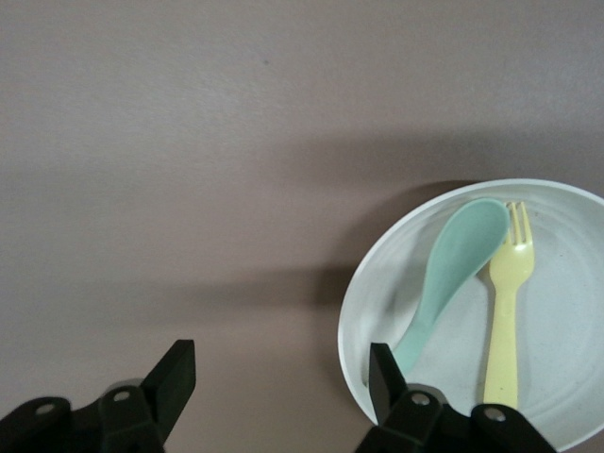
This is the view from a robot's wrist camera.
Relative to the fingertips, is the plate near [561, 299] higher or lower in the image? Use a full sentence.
In the image, the plate near [561, 299] appears higher than the fingertips.
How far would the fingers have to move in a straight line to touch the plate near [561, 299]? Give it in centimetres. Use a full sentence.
The plate near [561, 299] is located 20.3 cm from the end effector's fingertips.
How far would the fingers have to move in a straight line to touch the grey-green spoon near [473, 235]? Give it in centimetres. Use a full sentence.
The grey-green spoon near [473, 235] is located 14.2 cm from the end effector's fingertips.
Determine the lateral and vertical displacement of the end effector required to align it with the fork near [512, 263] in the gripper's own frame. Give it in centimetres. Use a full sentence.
The in-plane displacement from the gripper axis to the fork near [512, 263] amounts to 14.2 cm right and 3.5 cm up.
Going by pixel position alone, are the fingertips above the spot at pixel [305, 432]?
Yes.
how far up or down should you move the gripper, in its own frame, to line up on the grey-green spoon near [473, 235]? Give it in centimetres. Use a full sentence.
The TCP, moving up or down in the gripper's own frame to center on the grey-green spoon near [473, 235], needs to go 5.4 cm up.
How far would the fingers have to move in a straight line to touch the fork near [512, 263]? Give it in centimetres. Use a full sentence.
The fork near [512, 263] is located 16.3 cm from the end effector's fingertips.
